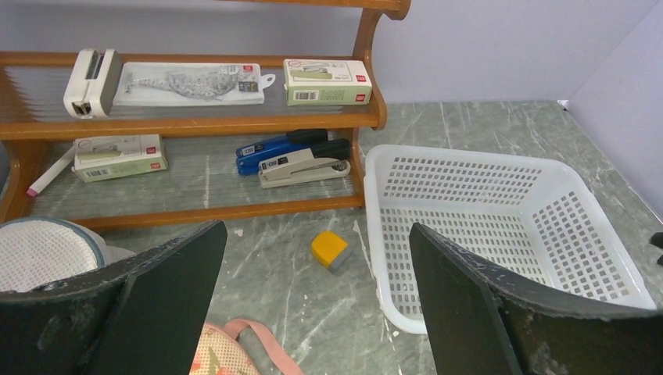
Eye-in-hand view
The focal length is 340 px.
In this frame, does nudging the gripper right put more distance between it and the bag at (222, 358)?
Yep.

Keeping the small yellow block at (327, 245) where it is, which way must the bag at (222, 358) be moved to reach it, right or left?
right

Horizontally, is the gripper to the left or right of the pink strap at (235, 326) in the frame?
right

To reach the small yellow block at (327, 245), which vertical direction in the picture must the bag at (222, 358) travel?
up

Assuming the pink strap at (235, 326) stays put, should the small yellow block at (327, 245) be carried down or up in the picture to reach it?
down

